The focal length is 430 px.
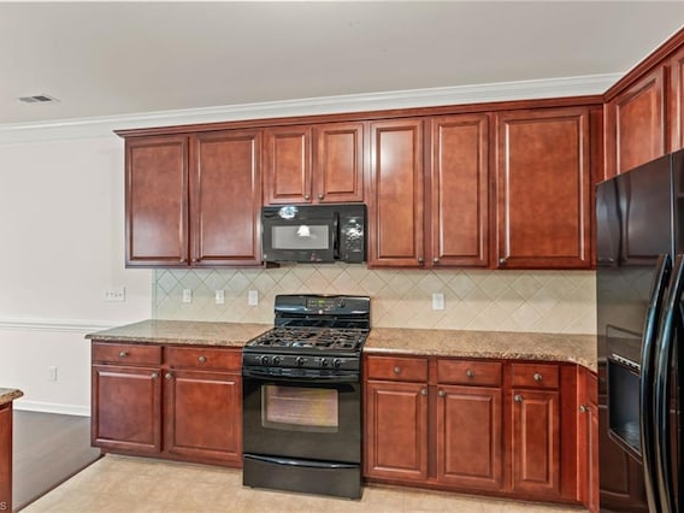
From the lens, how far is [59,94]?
3.18 metres

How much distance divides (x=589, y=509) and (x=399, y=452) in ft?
3.52

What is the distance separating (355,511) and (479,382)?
104 centimetres

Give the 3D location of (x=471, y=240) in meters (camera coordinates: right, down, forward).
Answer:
(0.85, -0.11, 2.81)

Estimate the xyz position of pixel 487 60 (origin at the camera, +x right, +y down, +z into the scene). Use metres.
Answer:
(0.90, -1.21, 2.64)

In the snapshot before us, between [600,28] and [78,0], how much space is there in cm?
262

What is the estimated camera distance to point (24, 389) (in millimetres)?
4000

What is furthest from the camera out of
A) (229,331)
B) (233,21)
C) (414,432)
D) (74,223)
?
(74,223)

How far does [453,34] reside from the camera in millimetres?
2318

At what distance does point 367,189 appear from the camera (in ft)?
9.63

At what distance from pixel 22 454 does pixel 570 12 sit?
4535 mm

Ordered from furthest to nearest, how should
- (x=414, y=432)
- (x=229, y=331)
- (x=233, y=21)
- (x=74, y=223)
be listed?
(x=74, y=223) > (x=229, y=331) > (x=414, y=432) > (x=233, y=21)

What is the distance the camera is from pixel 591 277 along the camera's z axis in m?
3.00

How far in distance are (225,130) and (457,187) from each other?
67.2 inches

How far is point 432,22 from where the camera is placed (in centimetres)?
220

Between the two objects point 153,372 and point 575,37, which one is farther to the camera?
point 153,372

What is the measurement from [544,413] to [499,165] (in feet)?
5.02

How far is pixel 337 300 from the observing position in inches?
128

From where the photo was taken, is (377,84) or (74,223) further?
(74,223)

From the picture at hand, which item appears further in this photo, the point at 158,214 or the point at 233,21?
the point at 158,214

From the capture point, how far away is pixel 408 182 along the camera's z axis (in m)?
2.88

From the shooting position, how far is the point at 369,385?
2633 millimetres

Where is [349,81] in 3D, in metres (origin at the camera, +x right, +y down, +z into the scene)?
(0.05, -1.21, 2.94)
